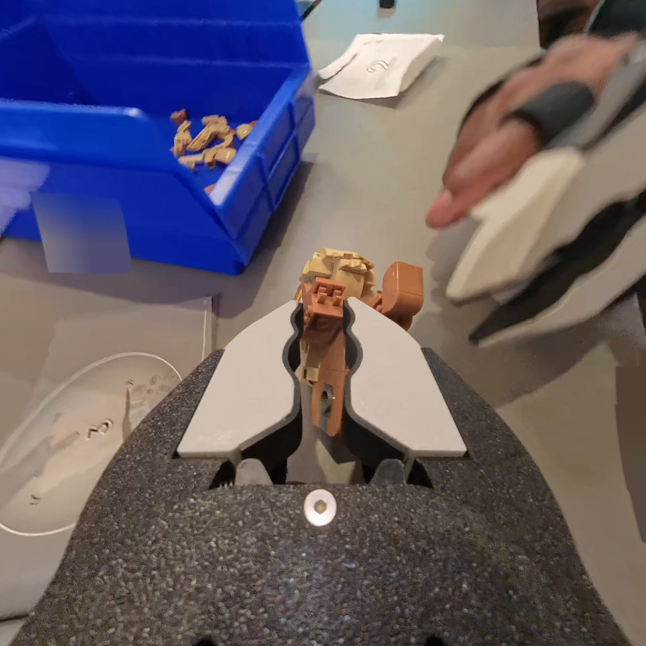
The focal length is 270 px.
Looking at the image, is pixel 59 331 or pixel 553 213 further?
pixel 59 331

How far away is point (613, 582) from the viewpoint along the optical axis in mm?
132

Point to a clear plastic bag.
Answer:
(70, 437)

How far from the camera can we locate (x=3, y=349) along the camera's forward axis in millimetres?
216

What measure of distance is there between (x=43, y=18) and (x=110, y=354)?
352mm

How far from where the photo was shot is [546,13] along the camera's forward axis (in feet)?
3.164

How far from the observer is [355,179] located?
29.0cm

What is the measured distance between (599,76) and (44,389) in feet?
1.156

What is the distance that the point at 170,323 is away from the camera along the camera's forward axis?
8.46 inches

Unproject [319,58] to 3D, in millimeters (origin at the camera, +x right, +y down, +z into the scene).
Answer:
(-6, -427, 438)

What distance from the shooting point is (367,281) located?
0.162 meters

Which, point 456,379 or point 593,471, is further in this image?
point 593,471

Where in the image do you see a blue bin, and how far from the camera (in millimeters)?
(223, 195), 169 millimeters

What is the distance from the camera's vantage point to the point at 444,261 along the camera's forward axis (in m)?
0.231

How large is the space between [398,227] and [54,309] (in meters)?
0.310

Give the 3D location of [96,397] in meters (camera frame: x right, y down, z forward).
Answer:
(-0.156, 0.051, 0.186)

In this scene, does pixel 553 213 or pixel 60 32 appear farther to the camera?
pixel 60 32

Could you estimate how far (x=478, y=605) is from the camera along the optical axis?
0.128 ft

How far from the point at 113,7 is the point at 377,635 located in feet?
1.454

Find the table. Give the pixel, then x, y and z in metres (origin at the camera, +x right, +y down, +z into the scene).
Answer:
(367, 195), at (0.045, -0.130, 0.277)
